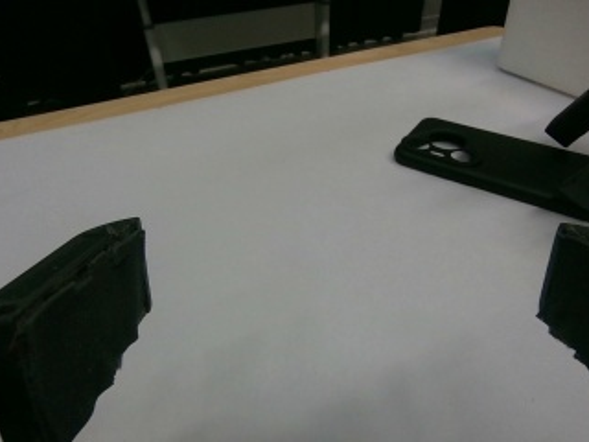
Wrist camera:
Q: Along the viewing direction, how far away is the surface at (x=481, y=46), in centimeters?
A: 53.4 centimeters.
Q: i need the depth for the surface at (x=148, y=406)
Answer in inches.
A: 6.8 inches.
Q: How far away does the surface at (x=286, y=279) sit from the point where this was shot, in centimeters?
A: 22.8 centimeters.
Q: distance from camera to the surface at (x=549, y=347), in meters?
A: 0.187 meters.
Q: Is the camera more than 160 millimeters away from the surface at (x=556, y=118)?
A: Yes.
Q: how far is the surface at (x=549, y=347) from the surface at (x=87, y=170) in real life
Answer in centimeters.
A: 33.3 centimeters.
